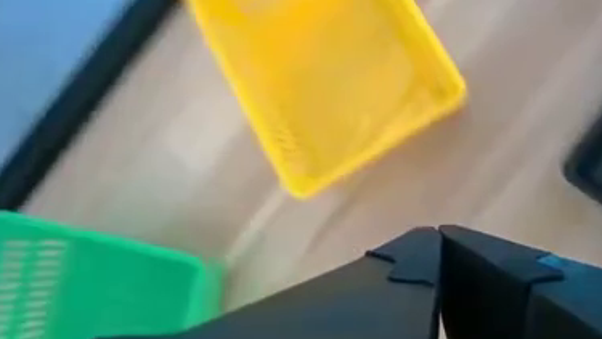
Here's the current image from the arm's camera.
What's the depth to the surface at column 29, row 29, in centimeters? 146.7 centimeters
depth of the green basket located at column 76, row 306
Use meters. 0.390 meters
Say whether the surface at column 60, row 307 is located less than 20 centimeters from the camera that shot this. no
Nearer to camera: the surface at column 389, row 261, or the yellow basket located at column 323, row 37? the surface at column 389, row 261
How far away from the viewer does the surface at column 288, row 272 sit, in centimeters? 34.5 centimeters
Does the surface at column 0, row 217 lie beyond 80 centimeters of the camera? no
